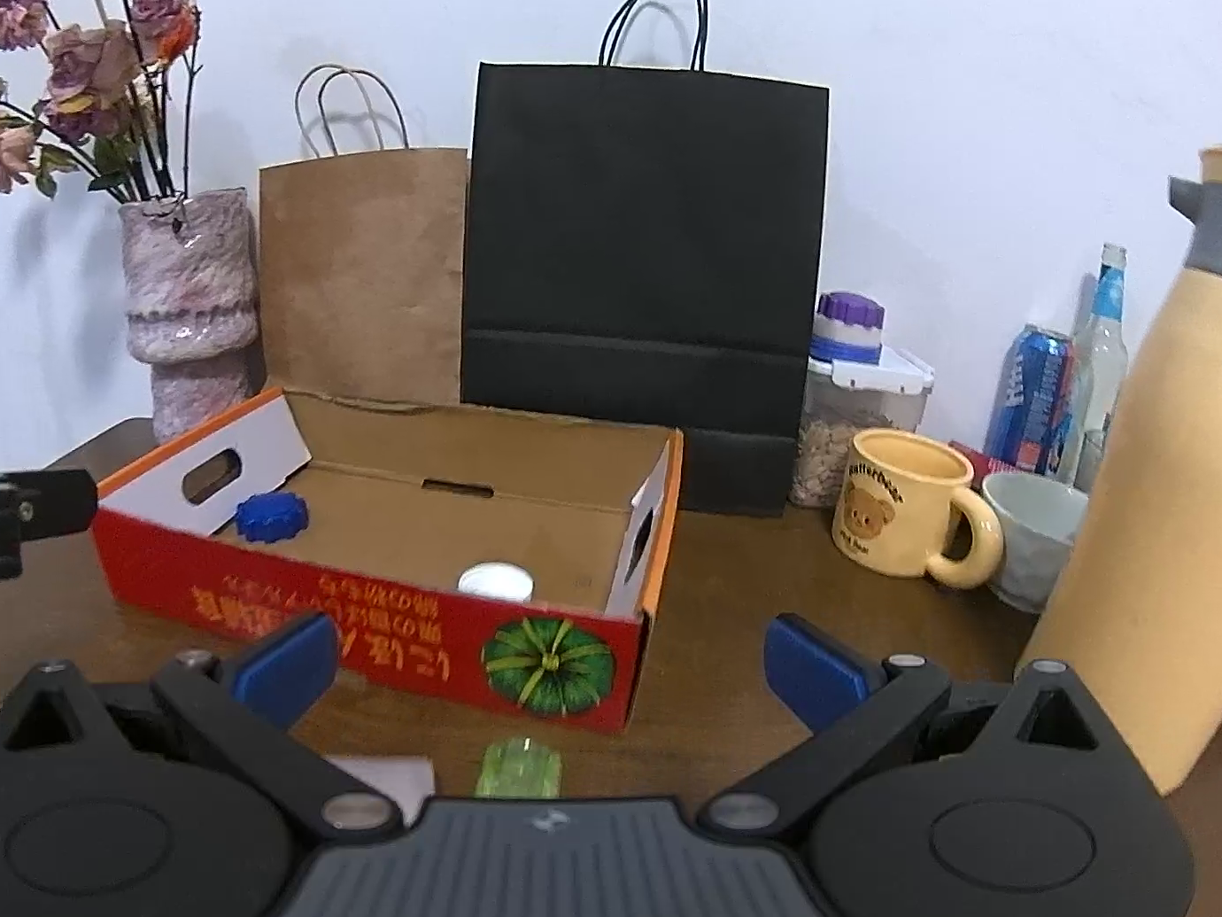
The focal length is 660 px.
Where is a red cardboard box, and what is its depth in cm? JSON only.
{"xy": [411, 496], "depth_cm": 50.9}
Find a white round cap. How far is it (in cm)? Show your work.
Position in the image: (514, 580)
Edges: (462, 573), (533, 587)
Size in pixels = √((533 - 462)² + (587 - 573)²) = 72 px
Physical size ≈ 4.3 cm
Depth = focal length · physical size / size in pixels = 660 · 4.3 / 72 = 39.4 cm
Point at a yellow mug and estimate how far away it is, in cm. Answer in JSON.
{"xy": [908, 493], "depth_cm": 39.9}
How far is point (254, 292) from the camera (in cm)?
56.3
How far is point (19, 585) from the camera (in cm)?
34.6
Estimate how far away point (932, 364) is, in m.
0.559
